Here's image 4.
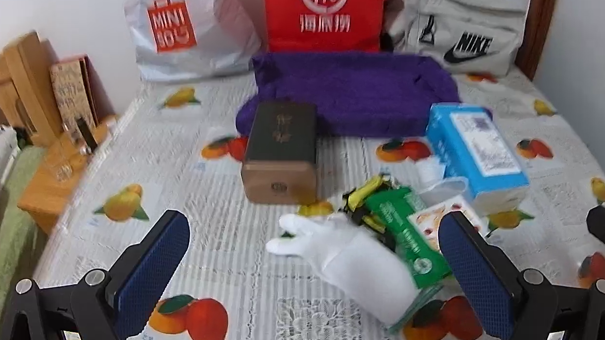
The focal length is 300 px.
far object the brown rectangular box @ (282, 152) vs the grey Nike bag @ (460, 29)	the grey Nike bag
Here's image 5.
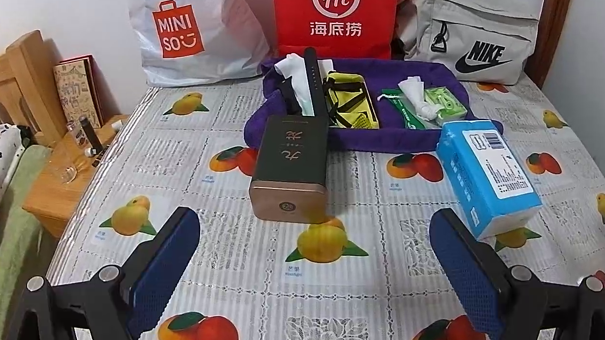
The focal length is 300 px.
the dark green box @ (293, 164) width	3.0 in
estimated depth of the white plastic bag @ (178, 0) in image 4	16.5 in
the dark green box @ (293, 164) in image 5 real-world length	5.1 in
